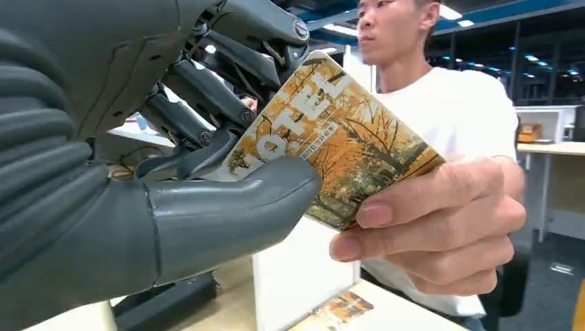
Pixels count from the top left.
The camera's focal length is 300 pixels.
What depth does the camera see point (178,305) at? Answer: 41.1cm
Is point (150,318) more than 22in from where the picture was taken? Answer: No
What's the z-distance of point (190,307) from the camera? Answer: 42.3cm
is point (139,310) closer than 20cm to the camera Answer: No
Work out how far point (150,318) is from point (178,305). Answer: 3.8cm
